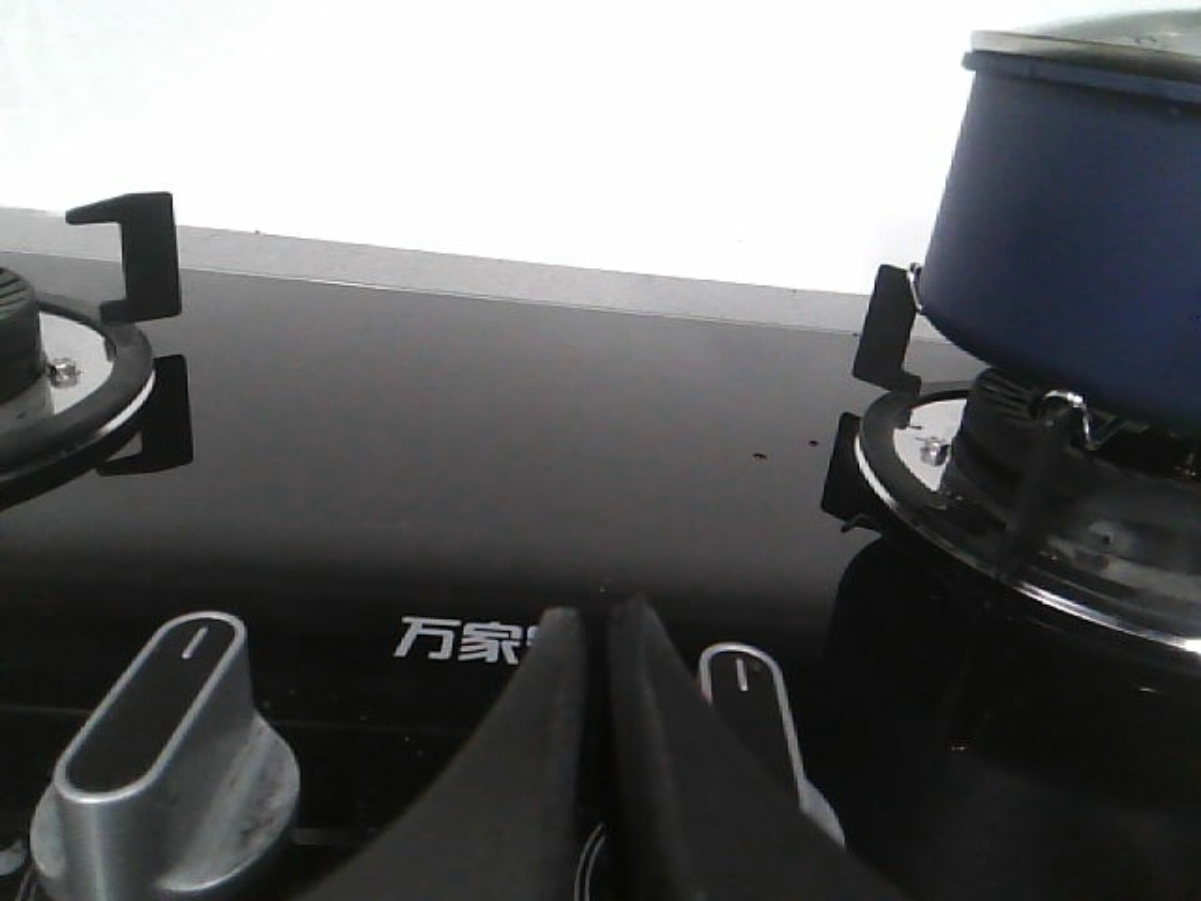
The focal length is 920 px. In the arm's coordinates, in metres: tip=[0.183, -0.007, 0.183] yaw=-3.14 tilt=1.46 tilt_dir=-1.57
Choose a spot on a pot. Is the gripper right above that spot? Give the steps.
Pot: pixel (1078, 226)
Where the gripper would land: below the image
Offset right in the image ~ 0.126 m
Offset up in the image ~ 0.154 m
Image right, in the arm's axes = (cos(yaw), sin(yaw)) = (cos(-3.14), sin(-3.14)) = (-1.000, -0.002)
Image up, in the arm's axes = (-sin(yaw), cos(yaw)) = (0.002, -1.000)
Move = offset right * image right + offset up * image up = 0.126 * (-1.000, -0.002) + 0.154 * (0.002, -1.000) = (-0.126, -0.154) m
Goal = tip + move = (0.183, -0.007) + (-0.126, -0.154) = (0.057, -0.161) m
Distance to move = sqrt((-0.126)**2 + (-0.154)**2) = 0.199 m
Lined up (within 0.02 m)? 0.199 >= 0.02, so no
